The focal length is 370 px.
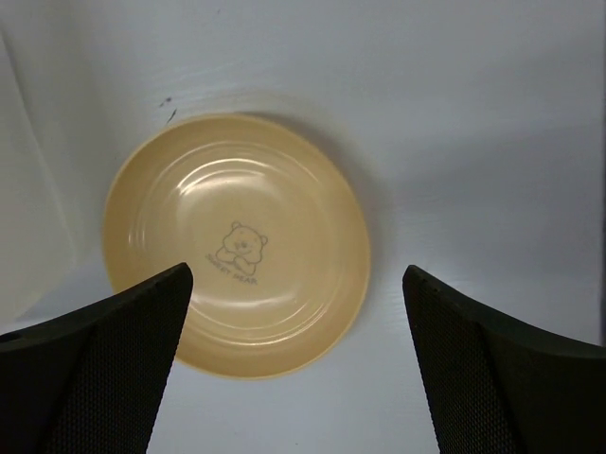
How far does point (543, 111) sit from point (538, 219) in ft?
0.242

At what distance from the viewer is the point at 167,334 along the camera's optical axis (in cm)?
12.3

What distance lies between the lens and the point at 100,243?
276mm

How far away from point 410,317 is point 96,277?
0.280m

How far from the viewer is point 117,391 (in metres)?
0.093

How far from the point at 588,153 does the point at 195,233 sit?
284 mm

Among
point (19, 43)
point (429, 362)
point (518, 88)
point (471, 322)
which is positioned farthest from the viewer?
point (19, 43)

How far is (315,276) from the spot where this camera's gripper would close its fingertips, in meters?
0.137

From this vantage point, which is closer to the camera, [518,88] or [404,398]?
[518,88]

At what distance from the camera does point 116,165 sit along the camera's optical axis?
28.7 centimetres

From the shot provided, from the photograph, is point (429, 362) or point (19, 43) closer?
point (429, 362)

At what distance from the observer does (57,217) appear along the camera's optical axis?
30.0cm

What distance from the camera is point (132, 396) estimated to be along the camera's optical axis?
0.100m

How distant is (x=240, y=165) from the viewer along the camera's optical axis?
0.885ft

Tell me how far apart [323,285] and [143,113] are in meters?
0.186

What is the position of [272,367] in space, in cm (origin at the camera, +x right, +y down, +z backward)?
(-3.1, 11.3, -29.2)

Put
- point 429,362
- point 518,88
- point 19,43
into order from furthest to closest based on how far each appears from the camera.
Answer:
point 19,43, point 518,88, point 429,362

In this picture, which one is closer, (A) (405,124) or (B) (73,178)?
(A) (405,124)

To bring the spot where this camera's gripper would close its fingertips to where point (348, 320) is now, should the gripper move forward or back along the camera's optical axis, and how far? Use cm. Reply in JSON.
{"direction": "forward", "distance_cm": 12.1}

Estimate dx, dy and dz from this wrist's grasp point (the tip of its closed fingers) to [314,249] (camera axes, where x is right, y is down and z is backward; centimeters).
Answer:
(0.8, 0.0, -13.0)

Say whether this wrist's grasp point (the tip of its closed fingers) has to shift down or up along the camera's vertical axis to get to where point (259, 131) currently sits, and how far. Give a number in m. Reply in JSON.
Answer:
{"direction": "up", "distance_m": 0.081}

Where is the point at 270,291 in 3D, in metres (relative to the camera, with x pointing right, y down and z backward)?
(-0.032, 0.053, -0.294)

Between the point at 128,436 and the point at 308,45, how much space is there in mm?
238

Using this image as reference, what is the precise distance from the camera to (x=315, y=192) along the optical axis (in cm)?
26.5

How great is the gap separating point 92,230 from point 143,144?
0.097 metres

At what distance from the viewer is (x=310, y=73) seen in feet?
0.834

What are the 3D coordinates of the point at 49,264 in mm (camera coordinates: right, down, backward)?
(-221, 34, -310)
